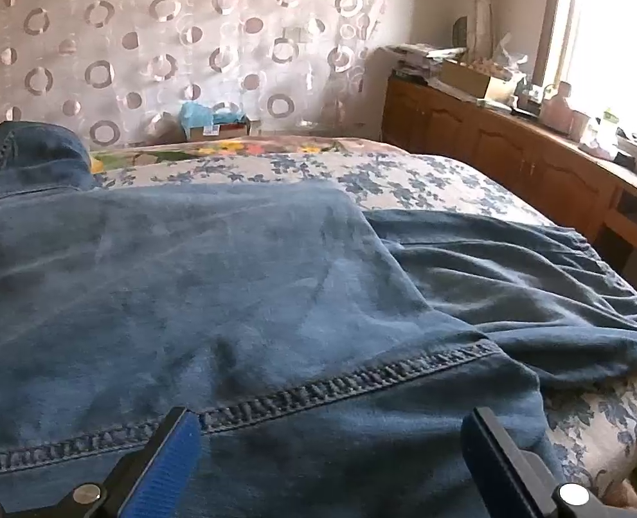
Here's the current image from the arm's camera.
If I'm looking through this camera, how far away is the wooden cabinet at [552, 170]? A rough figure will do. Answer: around 129 cm
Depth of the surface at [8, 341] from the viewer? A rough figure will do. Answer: around 14 cm
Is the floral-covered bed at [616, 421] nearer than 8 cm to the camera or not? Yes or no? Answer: no
